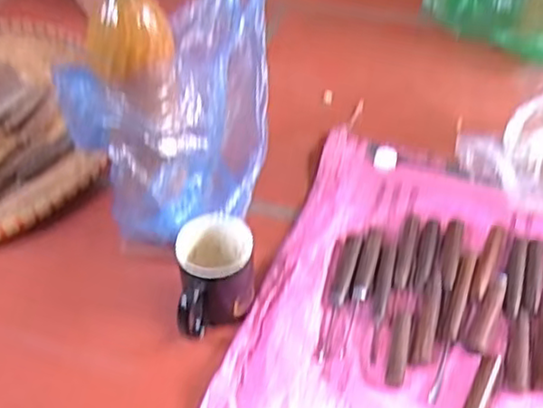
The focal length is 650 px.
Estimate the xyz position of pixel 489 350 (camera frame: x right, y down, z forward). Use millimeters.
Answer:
(231, 157, 679)

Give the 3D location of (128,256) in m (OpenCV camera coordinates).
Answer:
(-0.175, 0.066, 0.792)

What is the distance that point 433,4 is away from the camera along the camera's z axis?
1.17 meters

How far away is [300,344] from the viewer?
0.69 metres

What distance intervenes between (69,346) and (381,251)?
14.86 inches

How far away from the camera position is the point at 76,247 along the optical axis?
80.3 cm

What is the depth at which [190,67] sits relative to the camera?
2.331ft

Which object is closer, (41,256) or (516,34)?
(41,256)

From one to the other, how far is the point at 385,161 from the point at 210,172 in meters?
0.25

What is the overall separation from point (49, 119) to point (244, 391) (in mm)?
535

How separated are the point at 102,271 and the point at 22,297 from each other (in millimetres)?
97

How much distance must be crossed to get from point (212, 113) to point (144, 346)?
0.28m

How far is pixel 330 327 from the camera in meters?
0.71

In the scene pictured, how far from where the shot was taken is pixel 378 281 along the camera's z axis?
0.75 metres

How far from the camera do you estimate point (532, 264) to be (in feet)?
2.48

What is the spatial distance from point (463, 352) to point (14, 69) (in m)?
0.81

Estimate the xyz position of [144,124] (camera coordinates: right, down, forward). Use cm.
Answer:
(-13.2, -7.8, 69.3)

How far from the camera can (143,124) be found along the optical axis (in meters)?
0.69

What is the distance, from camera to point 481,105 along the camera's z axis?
98.1 centimetres
